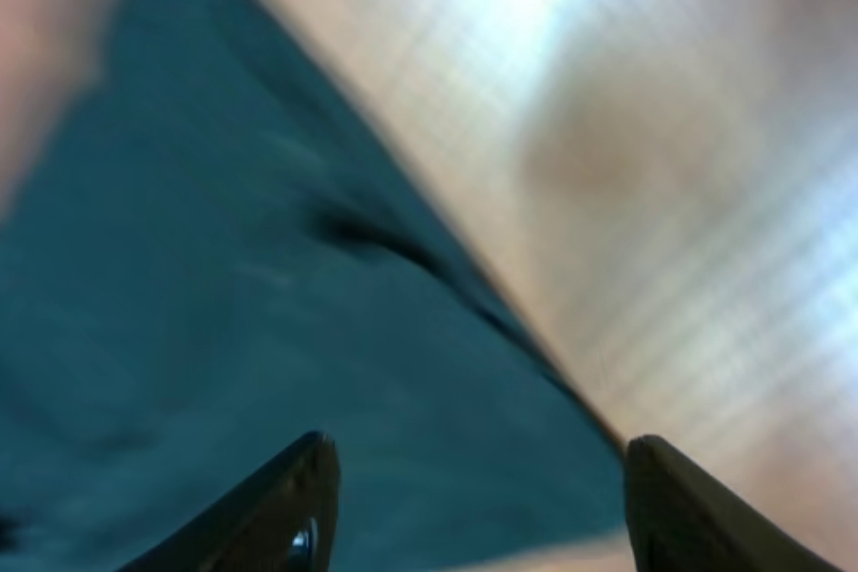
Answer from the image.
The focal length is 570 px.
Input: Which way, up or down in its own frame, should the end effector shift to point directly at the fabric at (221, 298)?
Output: Down.
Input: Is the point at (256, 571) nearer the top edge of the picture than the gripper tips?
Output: No.
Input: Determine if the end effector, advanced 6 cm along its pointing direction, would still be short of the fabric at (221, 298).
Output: Yes.
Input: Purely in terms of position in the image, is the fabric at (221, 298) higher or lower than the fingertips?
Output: Higher.
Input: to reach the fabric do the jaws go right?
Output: No.
